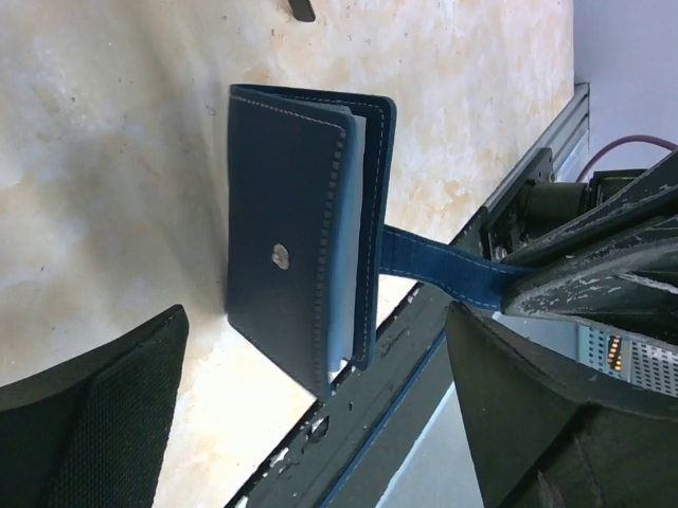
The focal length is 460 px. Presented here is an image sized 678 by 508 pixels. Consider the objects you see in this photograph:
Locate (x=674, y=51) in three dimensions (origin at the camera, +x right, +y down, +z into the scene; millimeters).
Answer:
(434, -263, 606)

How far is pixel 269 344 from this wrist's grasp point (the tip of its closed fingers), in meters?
0.046

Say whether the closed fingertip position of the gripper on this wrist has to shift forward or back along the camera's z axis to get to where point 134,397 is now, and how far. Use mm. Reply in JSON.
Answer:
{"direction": "back", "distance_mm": 48}

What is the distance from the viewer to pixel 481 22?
0.389 metres

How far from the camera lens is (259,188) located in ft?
0.551

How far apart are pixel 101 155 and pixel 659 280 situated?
7.65 inches

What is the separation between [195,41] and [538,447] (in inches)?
7.26

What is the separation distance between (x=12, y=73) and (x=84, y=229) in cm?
5.4

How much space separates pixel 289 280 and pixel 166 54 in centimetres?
10.2

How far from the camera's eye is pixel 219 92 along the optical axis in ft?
0.647

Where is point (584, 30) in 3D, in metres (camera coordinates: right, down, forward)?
(0.341, -0.312, 0.646)

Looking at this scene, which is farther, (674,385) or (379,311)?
(674,385)

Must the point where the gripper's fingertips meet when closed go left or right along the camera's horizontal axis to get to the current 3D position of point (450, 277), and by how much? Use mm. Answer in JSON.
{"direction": "right", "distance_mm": 43}

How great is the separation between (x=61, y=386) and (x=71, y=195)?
3.86 inches

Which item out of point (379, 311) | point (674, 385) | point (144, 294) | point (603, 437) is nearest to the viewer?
point (603, 437)

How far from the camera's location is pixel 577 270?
0.475ft

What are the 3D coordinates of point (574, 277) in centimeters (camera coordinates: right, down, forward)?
(7.4, 0.7, 14.6)

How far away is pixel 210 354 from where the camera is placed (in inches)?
8.32

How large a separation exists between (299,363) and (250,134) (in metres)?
0.086

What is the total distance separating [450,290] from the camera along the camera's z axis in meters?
0.153

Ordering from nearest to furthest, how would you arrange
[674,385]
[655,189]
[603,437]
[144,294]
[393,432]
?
[603,437]
[655,189]
[144,294]
[393,432]
[674,385]

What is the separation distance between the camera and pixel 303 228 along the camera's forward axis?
0.494 ft

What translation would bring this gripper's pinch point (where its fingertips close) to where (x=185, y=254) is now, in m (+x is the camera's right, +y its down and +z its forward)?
(-0.060, -0.019, 0.045)

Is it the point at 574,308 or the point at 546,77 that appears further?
the point at 546,77

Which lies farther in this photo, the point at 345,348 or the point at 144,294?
the point at 144,294

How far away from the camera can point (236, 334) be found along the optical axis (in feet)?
0.729

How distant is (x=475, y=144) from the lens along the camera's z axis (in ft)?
1.347
